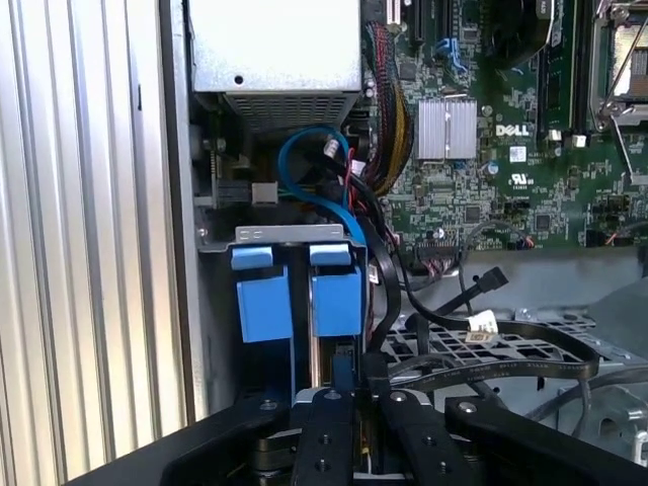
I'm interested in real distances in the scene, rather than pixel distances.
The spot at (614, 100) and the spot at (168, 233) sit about 357 mm from each other.
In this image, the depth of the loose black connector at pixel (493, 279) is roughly 282 mm.
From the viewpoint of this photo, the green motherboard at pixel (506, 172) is 306 mm away.
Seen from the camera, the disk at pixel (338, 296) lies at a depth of 168 mm.
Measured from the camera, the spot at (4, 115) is 291 mm away.
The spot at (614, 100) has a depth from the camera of 301 mm.
